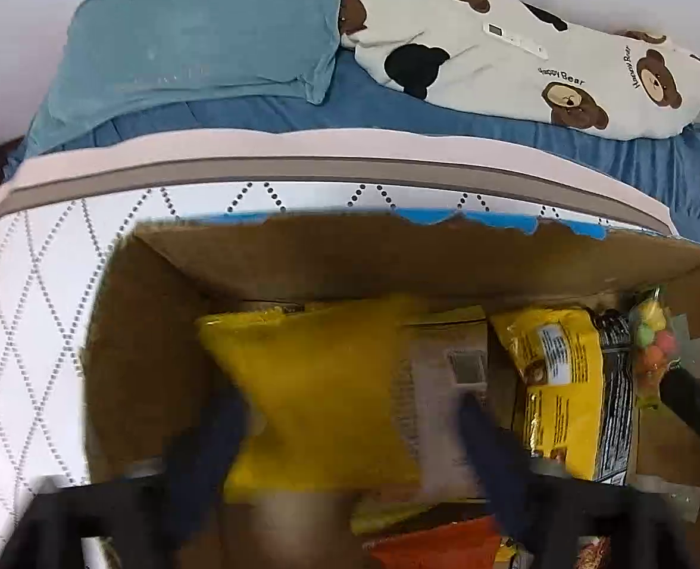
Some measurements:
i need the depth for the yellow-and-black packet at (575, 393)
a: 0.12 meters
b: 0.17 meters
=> b
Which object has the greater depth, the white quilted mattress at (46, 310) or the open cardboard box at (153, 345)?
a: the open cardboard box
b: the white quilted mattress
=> b
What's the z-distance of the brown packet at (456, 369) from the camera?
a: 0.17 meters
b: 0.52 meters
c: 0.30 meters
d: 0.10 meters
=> a
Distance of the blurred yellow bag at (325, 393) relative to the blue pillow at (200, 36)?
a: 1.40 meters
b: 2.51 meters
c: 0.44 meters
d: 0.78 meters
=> d
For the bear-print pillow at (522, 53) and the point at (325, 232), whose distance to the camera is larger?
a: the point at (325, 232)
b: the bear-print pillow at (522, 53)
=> b
